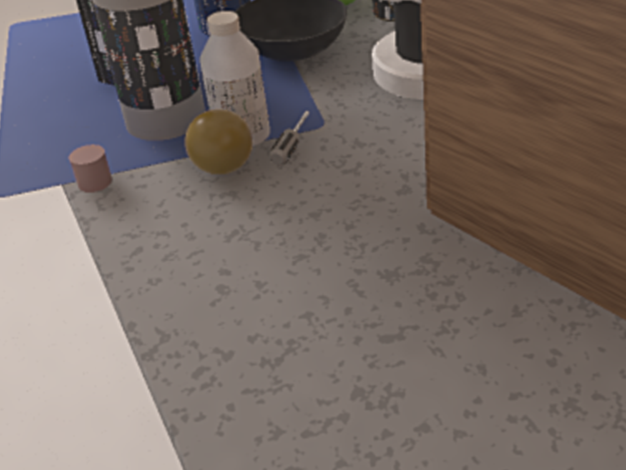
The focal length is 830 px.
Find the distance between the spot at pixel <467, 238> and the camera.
0.753 meters
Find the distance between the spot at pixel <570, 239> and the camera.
0.657 meters
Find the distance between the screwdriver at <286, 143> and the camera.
0.865 meters
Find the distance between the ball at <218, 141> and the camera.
0.823 meters
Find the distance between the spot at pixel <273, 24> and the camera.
1.095 meters
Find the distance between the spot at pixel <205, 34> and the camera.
1.124 meters
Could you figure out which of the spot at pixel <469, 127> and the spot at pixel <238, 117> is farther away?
the spot at pixel <238, 117>
